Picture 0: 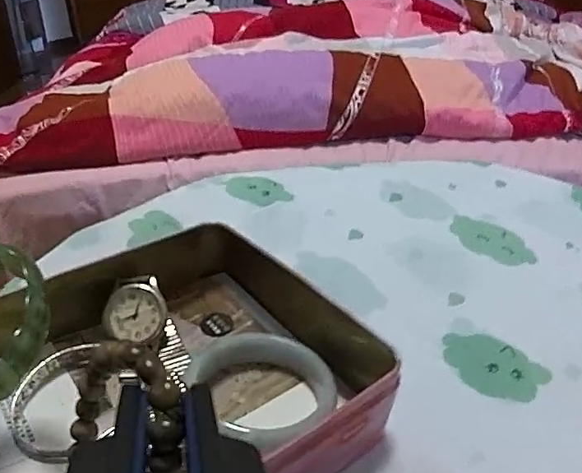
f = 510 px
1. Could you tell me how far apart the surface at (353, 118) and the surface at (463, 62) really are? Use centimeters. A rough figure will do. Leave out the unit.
35
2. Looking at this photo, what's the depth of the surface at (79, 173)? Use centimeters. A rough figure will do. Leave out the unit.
80
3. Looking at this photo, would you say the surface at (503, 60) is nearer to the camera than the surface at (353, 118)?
no
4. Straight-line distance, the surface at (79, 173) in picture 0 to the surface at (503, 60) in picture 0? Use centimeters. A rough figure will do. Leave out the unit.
95
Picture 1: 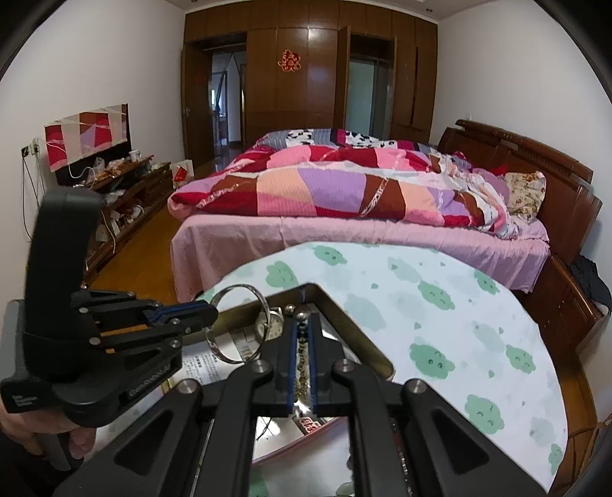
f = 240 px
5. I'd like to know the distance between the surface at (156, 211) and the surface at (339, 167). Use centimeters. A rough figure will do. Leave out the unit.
176
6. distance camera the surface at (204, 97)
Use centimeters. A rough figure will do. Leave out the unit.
289
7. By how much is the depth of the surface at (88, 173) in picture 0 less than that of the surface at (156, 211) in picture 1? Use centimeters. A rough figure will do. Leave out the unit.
106
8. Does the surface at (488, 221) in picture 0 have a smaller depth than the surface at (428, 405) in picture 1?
no
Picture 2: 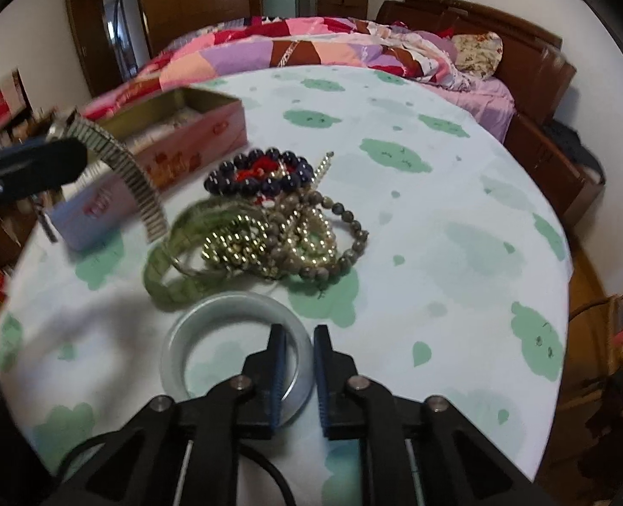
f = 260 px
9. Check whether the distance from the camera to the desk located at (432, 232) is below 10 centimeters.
no
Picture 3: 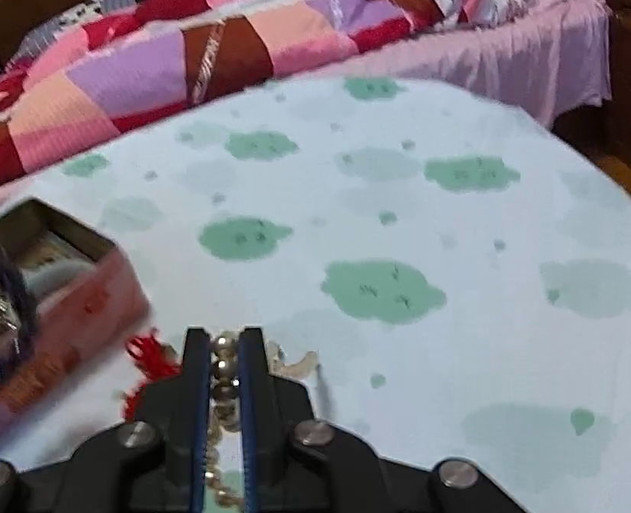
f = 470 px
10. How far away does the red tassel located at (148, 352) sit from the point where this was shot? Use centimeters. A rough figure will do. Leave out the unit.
23
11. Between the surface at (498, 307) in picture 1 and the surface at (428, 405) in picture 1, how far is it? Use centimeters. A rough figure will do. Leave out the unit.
38
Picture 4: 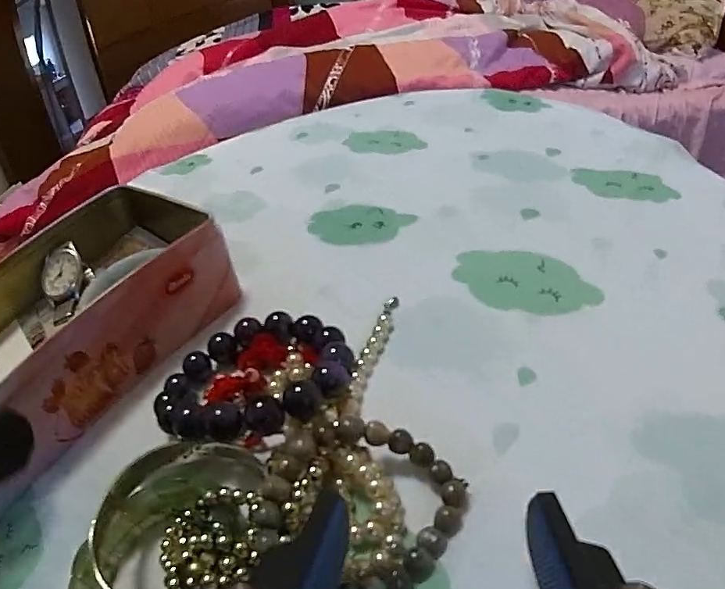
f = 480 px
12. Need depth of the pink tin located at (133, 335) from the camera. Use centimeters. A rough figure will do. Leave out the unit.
20
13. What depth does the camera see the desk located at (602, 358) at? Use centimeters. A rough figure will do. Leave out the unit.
17
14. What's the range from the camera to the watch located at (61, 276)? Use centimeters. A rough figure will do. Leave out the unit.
28
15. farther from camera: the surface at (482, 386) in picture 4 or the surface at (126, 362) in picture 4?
surface at (126, 362) in picture 4
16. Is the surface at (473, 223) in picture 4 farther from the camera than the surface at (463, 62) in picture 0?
no
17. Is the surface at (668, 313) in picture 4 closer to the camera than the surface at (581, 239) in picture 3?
yes
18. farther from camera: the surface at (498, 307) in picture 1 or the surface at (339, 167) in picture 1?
surface at (339, 167) in picture 1
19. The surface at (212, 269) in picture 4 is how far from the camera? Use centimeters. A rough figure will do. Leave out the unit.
23
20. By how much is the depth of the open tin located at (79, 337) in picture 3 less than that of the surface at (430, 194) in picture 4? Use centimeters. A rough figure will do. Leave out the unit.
5
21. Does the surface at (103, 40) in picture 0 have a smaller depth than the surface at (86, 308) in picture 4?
no
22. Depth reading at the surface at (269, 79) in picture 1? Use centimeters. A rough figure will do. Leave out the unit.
238
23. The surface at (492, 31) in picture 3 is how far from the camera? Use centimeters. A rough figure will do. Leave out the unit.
103
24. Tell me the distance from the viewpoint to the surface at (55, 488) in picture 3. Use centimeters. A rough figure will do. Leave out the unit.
6
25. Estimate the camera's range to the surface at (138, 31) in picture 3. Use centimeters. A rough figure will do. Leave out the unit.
101
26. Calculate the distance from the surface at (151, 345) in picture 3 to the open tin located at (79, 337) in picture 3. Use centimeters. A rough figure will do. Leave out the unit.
5
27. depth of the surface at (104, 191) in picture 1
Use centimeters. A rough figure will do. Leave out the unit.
125
